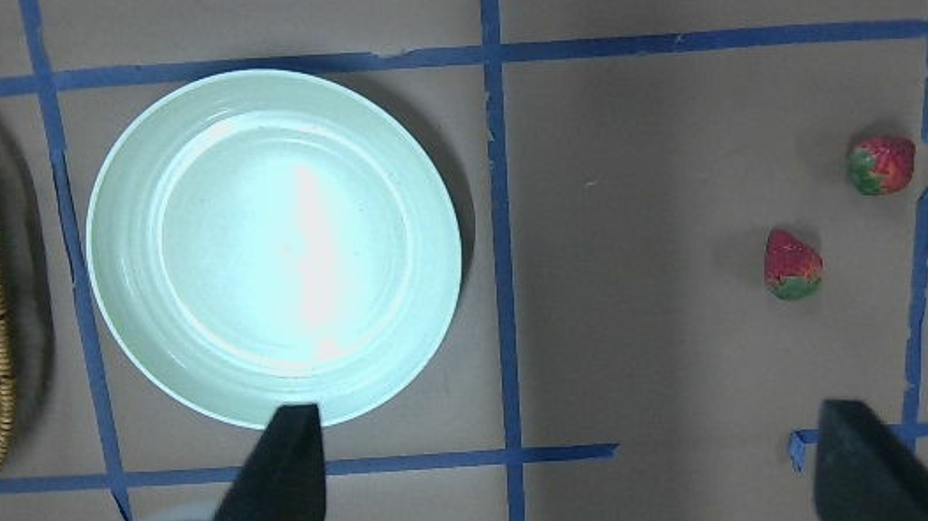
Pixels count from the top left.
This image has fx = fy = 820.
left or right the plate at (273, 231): left
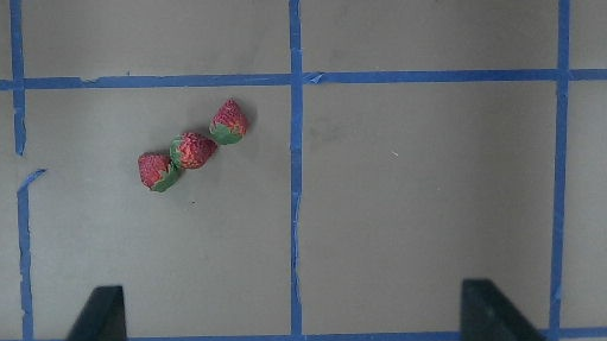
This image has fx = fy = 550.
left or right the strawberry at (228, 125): left
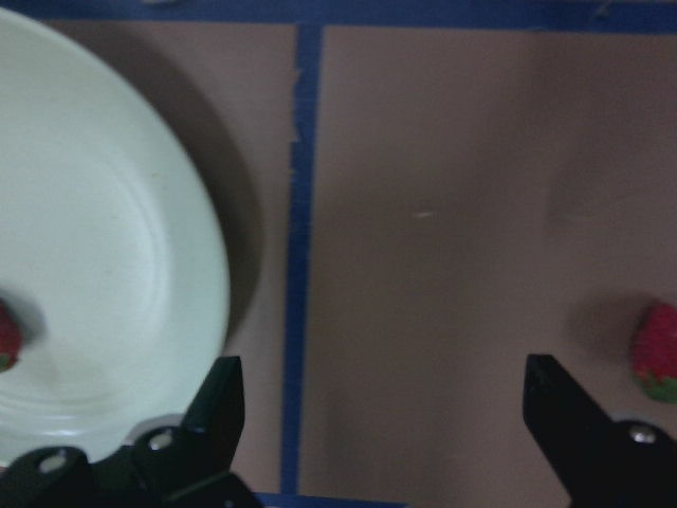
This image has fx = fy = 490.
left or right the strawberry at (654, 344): right
